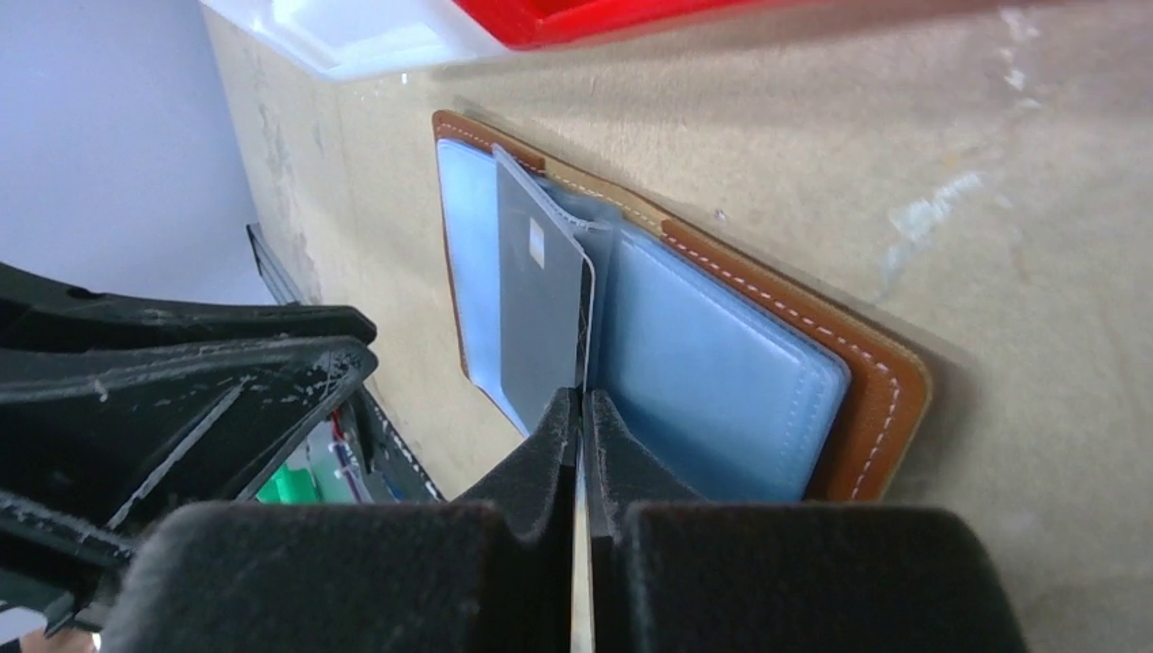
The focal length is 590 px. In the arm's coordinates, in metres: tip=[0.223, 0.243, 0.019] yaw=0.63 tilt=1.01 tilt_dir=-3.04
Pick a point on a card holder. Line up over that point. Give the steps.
Card holder: pixel (743, 455)
Going straight down, the gripper lands at: (620, 381)
Offset right in the image ≈ 0.050 m
Offset up in the image ≈ 0.012 m (as if seen from straight overhead; perspective puts the point's pixel below the landing spot)
Image right, in the arm's axes = (cos(yaw), sin(yaw)) = (cos(0.63), sin(0.63)) = (0.808, 0.589)
Image up, in the arm's axes = (-sin(yaw), cos(yaw)) = (-0.589, 0.808)
Move = offset right × image right + offset up × image up = 0.050 × (0.808, 0.589) + 0.012 × (-0.589, 0.808) = (0.033, 0.039) m
Target = tip + move = (0.223, 0.243) + (0.033, 0.039) = (0.256, 0.282) m
Length of the move = √(0.033² + 0.039²) = 0.051 m
Already lined up (within 0.02 m)? 0.051 ≥ 0.02, so no
